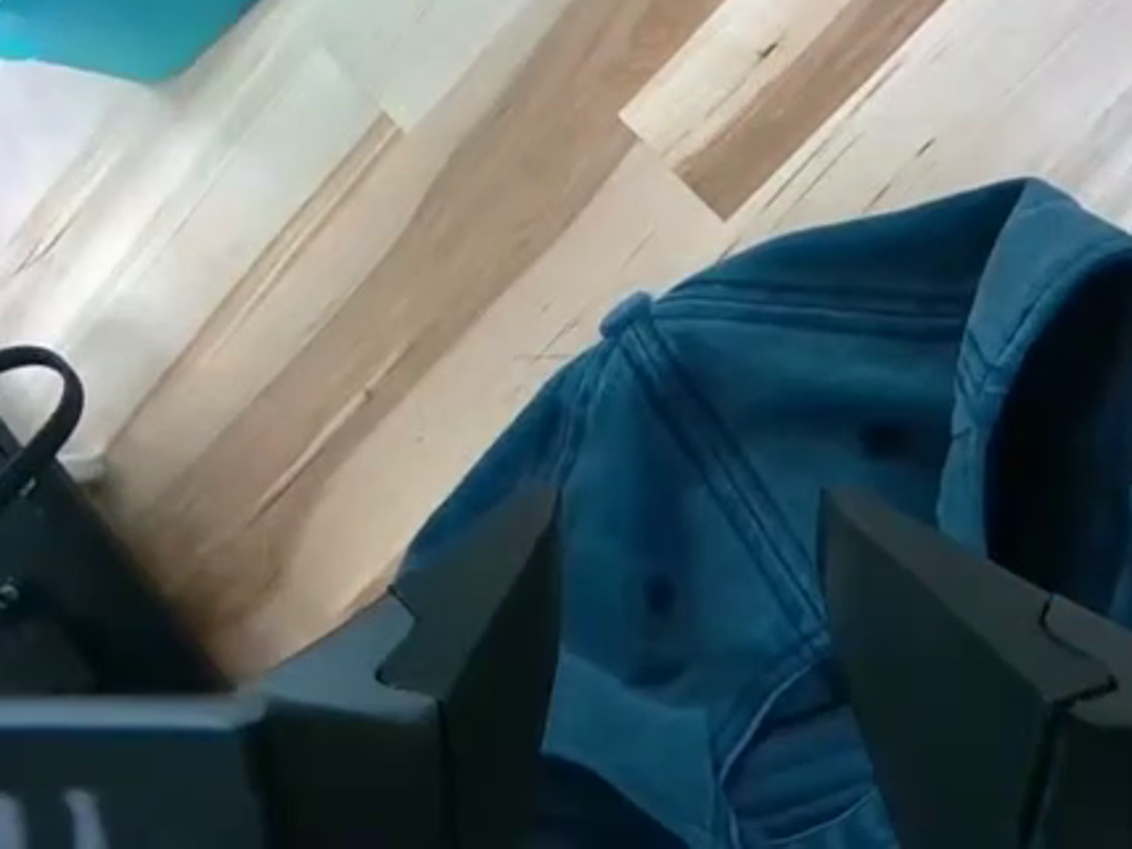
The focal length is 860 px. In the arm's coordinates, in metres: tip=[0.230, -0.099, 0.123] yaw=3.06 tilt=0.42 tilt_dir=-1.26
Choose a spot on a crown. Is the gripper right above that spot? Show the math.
Crown: pixel (699, 667)
Spot straight below the gripper: (741, 469)
Offset right in the image ≈ -0.011 m
Offset up in the image ≈ -0.052 m
Image right, in the arm's axes = (cos(yaw), sin(yaw)) = (cos(3.06), sin(3.06)) = (-0.997, 0.082)
Image up, in the arm's axes = (-sin(yaw), cos(yaw)) = (-0.082, -0.997)
Move = offset right × image right + offset up × image up = -0.011 × (-0.997, 0.082) + (-0.052) × (-0.082, -0.997) = (0.015, 0.051) m
Target = tip + move = (0.230, -0.099) + (0.015, 0.051) = (0.245, -0.048) m
Length of the move = √(0.015² + 0.051²) = 0.053 m
Lined up (within 0.02 m)? 0.053 ≥ 0.02, so no
